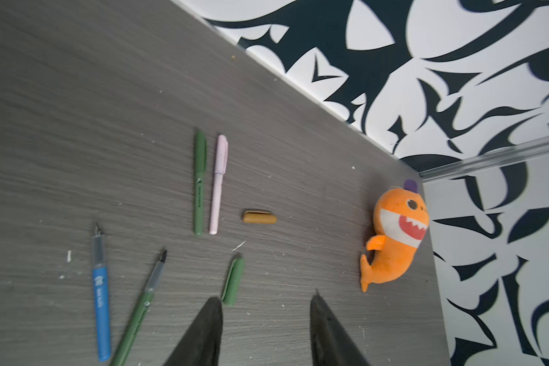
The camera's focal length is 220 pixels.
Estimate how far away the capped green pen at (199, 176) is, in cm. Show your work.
True span: about 13.9 cm
Edge pixels: (199, 234), (200, 131)
Span in the image = sqrt((200 - 199)^2 + (234 - 131)^2) = 103 px
Depth = focal length * true span / span in the image = 220 * 13.9 / 103 = 29.7 cm
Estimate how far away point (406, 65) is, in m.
0.452
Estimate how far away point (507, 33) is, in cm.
38.0
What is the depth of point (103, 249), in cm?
22.6
